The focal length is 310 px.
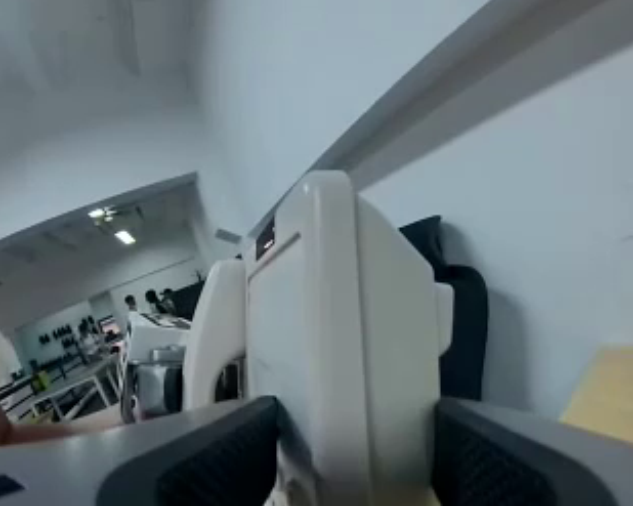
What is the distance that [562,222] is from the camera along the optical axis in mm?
575

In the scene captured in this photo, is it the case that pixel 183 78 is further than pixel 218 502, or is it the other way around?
pixel 183 78

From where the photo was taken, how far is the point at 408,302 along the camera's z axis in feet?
0.279

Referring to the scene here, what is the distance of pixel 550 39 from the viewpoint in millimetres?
450

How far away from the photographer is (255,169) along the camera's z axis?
1.881 m

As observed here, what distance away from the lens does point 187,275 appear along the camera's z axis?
20.269 feet

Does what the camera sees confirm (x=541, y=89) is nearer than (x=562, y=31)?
No

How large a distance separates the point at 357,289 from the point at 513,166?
0.762m

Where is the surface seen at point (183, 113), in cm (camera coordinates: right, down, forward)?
(-130.5, -133.2, 278.3)

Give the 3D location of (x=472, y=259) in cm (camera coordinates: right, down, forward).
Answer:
(46.8, 1.8, 86.0)

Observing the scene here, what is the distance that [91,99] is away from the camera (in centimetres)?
251.5

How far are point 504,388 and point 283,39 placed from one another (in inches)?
59.30

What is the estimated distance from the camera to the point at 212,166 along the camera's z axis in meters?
2.793

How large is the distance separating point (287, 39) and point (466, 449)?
51.06 inches

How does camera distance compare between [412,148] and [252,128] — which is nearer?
[412,148]

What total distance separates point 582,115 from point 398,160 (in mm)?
599

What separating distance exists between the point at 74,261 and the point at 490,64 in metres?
7.165

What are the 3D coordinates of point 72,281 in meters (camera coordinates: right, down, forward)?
(-4.841, 0.551, 5.419)

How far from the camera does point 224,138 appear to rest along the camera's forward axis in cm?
232.0

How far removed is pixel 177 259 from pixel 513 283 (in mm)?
6355

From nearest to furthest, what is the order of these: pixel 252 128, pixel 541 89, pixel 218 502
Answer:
pixel 218 502, pixel 541 89, pixel 252 128

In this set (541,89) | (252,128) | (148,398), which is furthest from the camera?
(252,128)

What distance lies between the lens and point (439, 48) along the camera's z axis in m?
0.549
